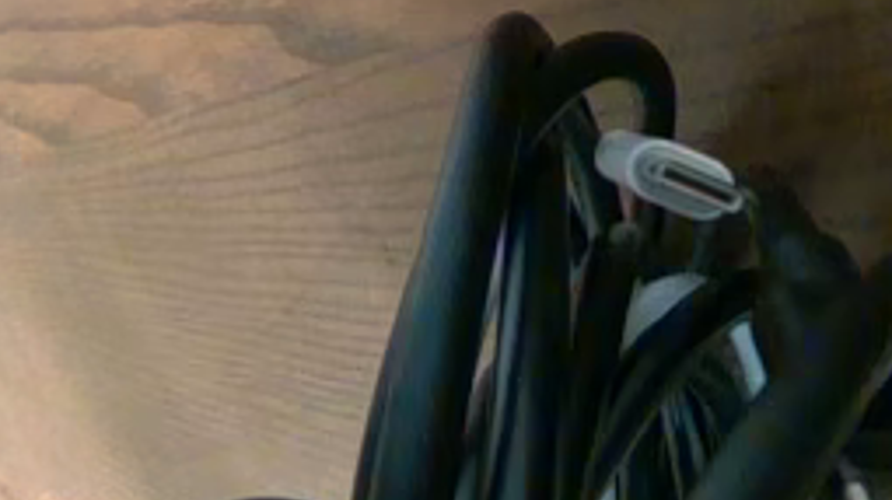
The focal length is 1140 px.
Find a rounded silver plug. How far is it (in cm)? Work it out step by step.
Pixel: (676, 187)
Endpoints: (598, 144), (745, 209)
Size in the image = sqrt((745 - 598)^2 + (209 - 144)^2) = 161 px
True size: about 1.6 cm
Depth = focal length * true size / size in the image = 1140 * 1.6 / 161 = 11.3 cm
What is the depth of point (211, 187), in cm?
26.8
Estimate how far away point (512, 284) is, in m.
0.097
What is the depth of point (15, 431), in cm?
58.0
